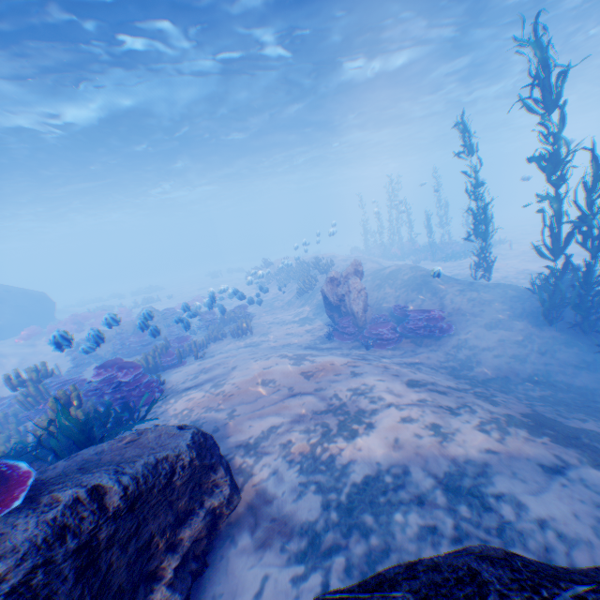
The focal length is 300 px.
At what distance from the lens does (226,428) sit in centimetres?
517

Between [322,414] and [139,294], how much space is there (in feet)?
130

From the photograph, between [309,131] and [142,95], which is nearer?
[142,95]

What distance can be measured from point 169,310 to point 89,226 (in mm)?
54895

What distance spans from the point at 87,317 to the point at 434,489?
81.5 feet

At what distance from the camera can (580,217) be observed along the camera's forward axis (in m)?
7.38

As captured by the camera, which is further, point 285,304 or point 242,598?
point 285,304

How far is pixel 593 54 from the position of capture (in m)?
21.9

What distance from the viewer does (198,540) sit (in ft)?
10.5

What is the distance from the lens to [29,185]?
1037 inches

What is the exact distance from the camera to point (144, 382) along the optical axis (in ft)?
26.8

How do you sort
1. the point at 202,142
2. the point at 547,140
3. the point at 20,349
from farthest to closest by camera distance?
the point at 202,142, the point at 20,349, the point at 547,140

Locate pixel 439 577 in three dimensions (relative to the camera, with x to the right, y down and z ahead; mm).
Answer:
(654, 1302, 1410)

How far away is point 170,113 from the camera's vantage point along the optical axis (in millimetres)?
18094

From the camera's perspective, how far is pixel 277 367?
7.11 meters

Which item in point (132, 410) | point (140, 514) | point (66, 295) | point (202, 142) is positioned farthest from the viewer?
point (66, 295)

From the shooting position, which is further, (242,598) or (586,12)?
(586,12)

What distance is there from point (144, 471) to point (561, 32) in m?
28.1

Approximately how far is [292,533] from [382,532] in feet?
3.13

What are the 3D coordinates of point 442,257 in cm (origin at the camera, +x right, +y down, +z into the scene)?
(1133, -338, 2377)

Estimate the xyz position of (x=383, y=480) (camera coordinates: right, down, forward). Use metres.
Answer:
(1.01, 2.17, 3.61)

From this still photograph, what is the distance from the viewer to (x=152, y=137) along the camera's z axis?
69.3 feet

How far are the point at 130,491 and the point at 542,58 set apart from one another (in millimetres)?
11364
